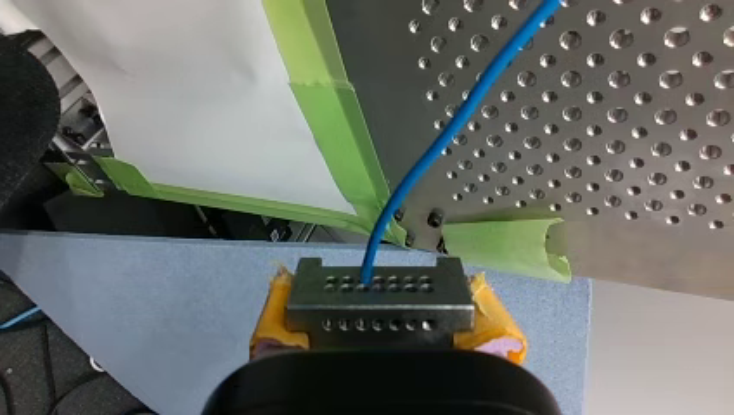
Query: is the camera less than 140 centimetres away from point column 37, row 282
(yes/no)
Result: Yes.
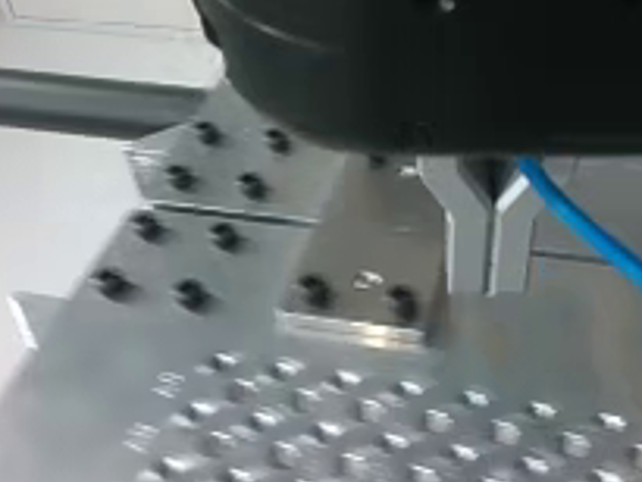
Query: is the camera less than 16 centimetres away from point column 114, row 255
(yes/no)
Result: No.
